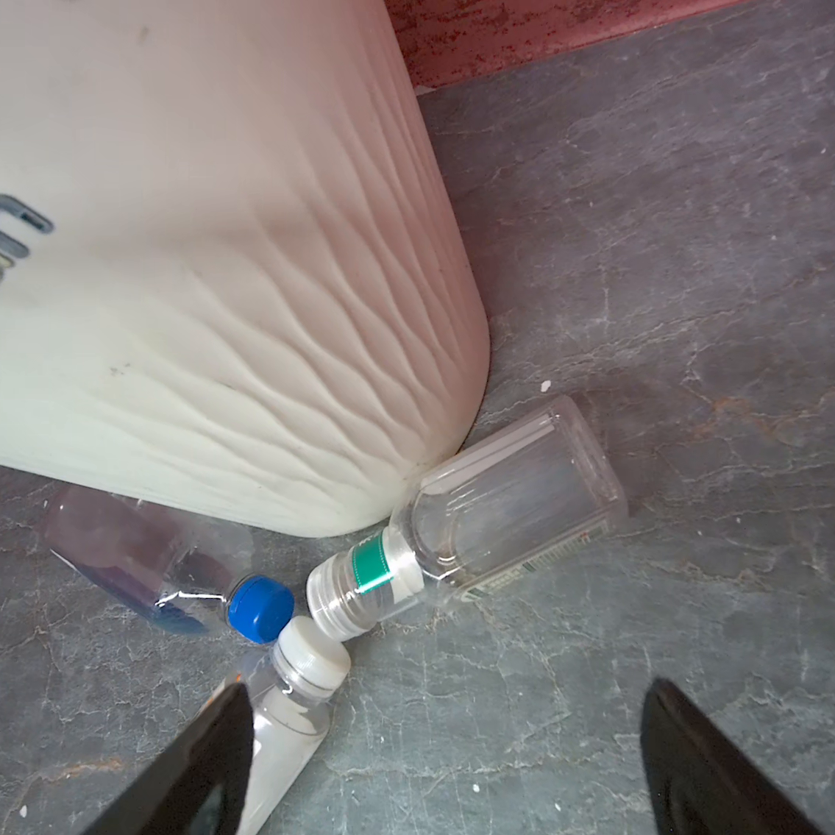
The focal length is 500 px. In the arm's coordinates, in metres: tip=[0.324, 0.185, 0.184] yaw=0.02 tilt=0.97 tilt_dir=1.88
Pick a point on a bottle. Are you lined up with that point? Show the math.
Bottle: pixel (162, 556)
Spot straight below the gripper: (571, 691)
Offset right in the picture ≈ -0.207 m
Offset up in the picture ≈ 0.064 m
Picture right, in the arm's axes = (cos(yaw), sin(yaw)) = (cos(0.02), sin(0.02)) = (1.000, 0.020)
Picture up, in the arm's axes = (-sin(yaw), cos(yaw)) = (-0.020, 1.000)
Move = offset right · picture right + offset up · picture up = -0.207 · (1.000, 0.020) + 0.064 · (-0.020, 1.000) = (-0.208, 0.060) m
Goal = tip + move = (0.324, 0.185) + (-0.208, 0.060) = (0.116, 0.245) m
Length of the move = √((-0.208)² + 0.060²) = 0.216 m
Lined up (within 0.02 m)? 0.216 ≥ 0.02, so no
